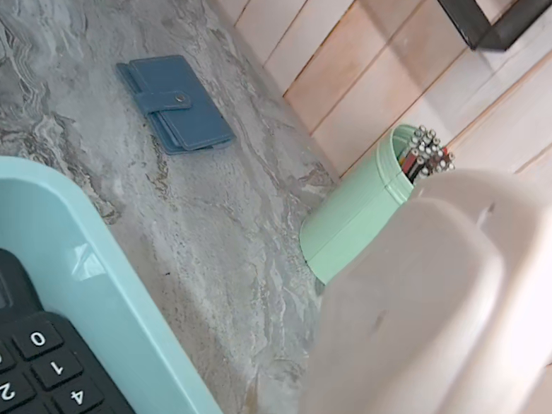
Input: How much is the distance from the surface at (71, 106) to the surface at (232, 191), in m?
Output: 0.157 m
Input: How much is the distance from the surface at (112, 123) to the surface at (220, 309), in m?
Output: 0.196 m
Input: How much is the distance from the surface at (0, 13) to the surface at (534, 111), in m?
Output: 0.536 m
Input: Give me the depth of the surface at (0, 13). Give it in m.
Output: 0.508 m
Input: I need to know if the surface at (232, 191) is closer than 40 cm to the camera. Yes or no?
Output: no
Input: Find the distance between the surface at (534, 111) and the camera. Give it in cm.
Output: 50.7 cm
